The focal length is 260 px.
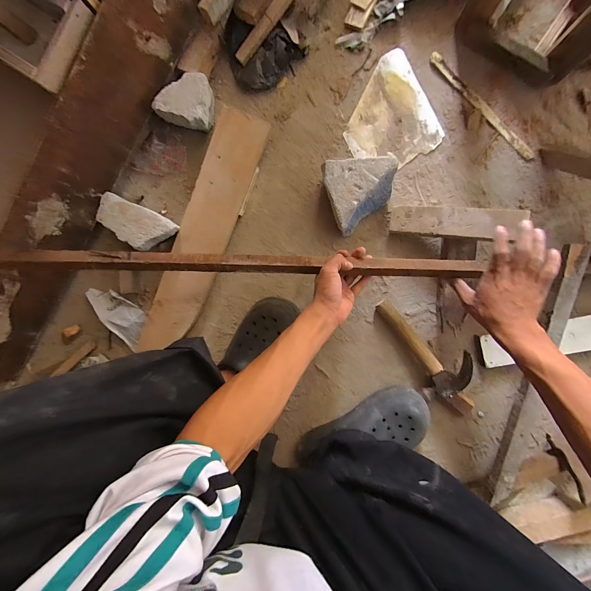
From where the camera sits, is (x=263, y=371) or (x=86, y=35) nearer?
(x=263, y=371)

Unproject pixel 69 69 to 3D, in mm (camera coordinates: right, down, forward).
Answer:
(-386, -387, 452)

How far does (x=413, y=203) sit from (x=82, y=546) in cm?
62.1

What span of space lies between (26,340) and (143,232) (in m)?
0.390

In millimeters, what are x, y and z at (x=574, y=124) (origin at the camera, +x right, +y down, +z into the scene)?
(513, -315, 486)

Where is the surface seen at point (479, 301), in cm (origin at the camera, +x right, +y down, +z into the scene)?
(28.9, 1.0, 41.4)

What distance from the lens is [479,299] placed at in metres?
0.417

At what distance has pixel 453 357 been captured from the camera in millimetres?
536

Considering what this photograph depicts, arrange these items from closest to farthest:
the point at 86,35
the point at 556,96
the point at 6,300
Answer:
1. the point at 86,35
2. the point at 556,96
3. the point at 6,300

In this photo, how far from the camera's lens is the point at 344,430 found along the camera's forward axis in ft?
1.602

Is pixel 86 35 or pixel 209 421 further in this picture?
pixel 86 35

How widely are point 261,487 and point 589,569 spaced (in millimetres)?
709

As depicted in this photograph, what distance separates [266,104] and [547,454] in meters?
0.898

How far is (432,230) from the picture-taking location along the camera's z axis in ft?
1.598

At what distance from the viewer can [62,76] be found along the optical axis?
1.484 ft

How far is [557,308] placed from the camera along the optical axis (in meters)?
0.439

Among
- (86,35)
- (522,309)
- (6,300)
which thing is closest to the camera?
(522,309)

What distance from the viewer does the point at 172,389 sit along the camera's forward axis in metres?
0.365

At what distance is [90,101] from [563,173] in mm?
890

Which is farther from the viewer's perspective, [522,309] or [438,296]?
[438,296]

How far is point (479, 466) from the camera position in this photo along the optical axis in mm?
538

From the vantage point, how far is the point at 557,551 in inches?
21.24

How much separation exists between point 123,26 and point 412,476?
85.5 centimetres
